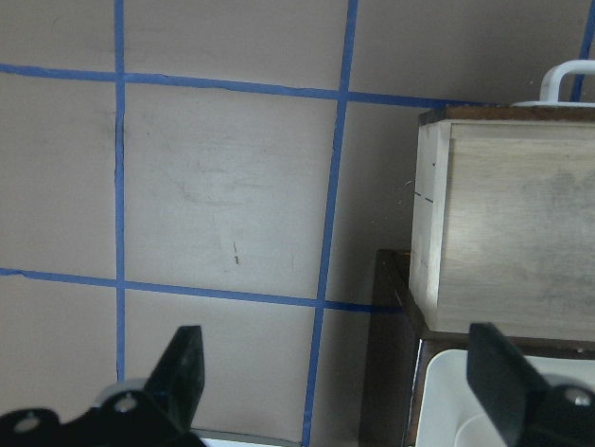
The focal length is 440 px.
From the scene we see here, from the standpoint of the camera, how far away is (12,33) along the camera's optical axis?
1.586 ft

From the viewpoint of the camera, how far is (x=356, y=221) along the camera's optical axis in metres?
0.497

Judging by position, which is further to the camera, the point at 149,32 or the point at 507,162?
the point at 149,32

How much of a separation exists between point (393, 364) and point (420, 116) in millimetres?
247

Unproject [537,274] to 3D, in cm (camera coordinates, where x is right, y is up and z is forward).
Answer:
(20.1, -4.2, 36.6)

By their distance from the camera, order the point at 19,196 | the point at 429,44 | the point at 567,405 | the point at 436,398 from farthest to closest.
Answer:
the point at 19,196, the point at 429,44, the point at 436,398, the point at 567,405

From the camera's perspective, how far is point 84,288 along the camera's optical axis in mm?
525

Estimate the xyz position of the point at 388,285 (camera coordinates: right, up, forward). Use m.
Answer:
(0.098, -0.067, 0.476)

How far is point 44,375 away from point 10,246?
0.165m

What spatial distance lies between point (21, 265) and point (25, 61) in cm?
23.6

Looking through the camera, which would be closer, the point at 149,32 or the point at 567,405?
the point at 567,405

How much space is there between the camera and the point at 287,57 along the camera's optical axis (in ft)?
1.554

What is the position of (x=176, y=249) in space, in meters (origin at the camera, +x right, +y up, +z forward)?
(-0.141, -0.030, 0.512)

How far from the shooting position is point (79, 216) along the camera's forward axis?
20.13 inches

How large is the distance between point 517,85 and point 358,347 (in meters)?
0.341

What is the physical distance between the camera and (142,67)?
48.2 centimetres

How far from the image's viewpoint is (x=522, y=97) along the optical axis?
1.539 ft

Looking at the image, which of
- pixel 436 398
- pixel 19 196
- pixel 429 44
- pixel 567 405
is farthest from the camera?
pixel 19 196

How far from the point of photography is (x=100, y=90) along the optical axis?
1.599 feet

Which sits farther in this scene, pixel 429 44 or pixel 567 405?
pixel 429 44

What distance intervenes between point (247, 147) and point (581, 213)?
0.327 m

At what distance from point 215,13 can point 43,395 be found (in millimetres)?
503

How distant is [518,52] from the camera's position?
46.3 centimetres
